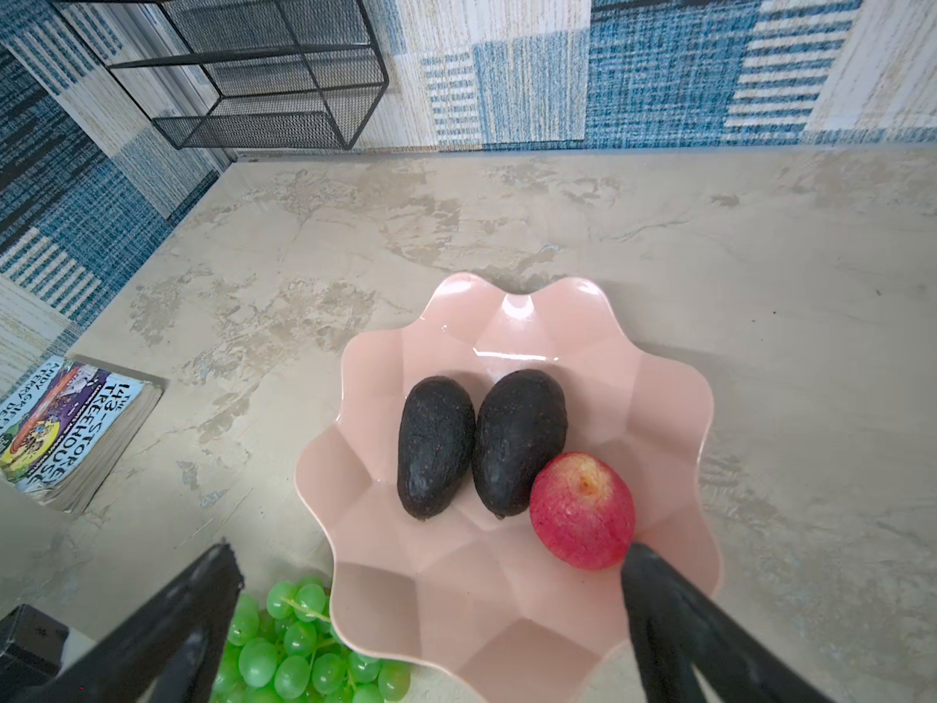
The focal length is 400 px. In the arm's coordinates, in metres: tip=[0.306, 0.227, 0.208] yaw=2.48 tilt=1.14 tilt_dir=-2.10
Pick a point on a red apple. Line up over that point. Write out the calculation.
Red apple: pixel (582, 511)
Going straight down, the gripper lands at: (504, 625)
Offset right in the picture ~ 0.050 m
Offset up in the picture ~ 0.043 m
Picture right, in the arm's axes = (cos(yaw), sin(yaw)) = (cos(2.48), sin(2.48)) = (-0.789, 0.614)
Picture up, in the arm's axes = (-sin(yaw), cos(yaw)) = (-0.614, -0.789)
Move = offset right * picture right + offset up * picture up = 0.050 * (-0.789, 0.614) + 0.043 * (-0.614, -0.789) = (-0.066, -0.003) m
Target = tip + move = (0.306, 0.227) + (-0.066, -0.003) = (0.240, 0.224) m
Distance to move = sqrt((-0.066)**2 + (-0.003)**2) = 0.066 m
Lined up already (within 0.02 m)? 0.066 >= 0.02, so no
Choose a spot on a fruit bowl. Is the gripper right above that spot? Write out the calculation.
Fruit bowl: pixel (664, 390)
Going straight down, the gripper lands at: (504, 625)
Offset right in the picture ~ 0.112 m
Offset up in the picture ~ 0.108 m
Picture right, in the arm's axes = (cos(yaw), sin(yaw)) = (cos(2.48), sin(2.48)) = (-0.789, 0.614)
Picture up, in the arm's axes = (-sin(yaw), cos(yaw)) = (-0.614, -0.789)
Move = offset right * picture right + offset up * picture up = 0.112 * (-0.789, 0.614) + 0.108 * (-0.614, -0.789) = (-0.155, -0.016) m
Target = tip + move = (0.306, 0.227) + (-0.155, -0.016) = (0.151, 0.211) m
Distance to move = sqrt((-0.155)**2 + (-0.016)**2) = 0.156 m
Lined up (within 0.02 m)? 0.156 >= 0.02, so no
